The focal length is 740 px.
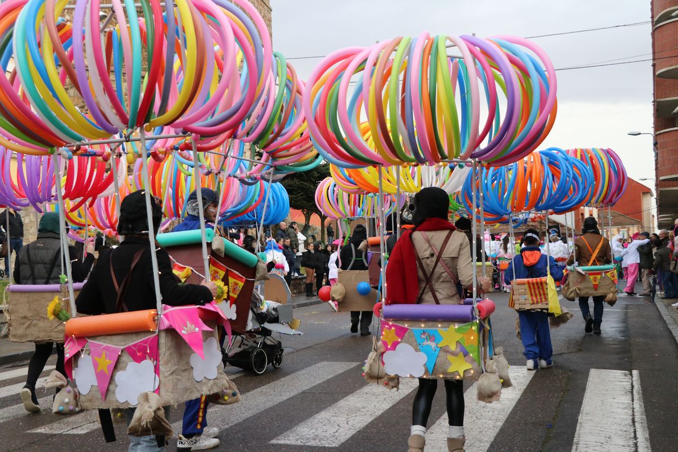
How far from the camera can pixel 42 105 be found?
4.55 meters

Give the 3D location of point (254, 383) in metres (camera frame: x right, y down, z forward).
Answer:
(-0.96, 1.79, 8.41)

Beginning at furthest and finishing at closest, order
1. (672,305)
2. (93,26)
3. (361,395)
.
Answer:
(672,305) → (361,395) → (93,26)

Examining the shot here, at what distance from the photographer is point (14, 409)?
24.1 feet

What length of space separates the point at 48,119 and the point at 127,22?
2.90 feet

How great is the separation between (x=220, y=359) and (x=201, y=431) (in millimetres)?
1123

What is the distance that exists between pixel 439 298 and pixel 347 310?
691cm

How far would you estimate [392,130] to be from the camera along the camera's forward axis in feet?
17.7

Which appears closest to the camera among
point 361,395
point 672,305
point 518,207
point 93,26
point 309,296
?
point 93,26

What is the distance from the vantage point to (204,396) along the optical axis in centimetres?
532

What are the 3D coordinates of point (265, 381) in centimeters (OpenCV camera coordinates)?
(-85, 180, 855)

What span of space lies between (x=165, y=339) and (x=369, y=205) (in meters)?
12.5

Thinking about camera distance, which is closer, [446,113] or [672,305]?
[446,113]

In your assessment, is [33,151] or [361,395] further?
[361,395]

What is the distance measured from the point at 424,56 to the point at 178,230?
10.4ft

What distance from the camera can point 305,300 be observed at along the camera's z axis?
21500mm

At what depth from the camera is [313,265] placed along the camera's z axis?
22.4 meters

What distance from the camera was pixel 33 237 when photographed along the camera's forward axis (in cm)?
2388

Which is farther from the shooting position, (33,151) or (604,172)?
(604,172)

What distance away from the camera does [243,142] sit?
7531 millimetres

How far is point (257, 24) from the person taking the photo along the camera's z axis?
5969mm

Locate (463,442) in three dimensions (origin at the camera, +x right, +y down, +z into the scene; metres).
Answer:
(0.82, 1.43, 4.88)

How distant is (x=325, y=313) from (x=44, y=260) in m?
10.6
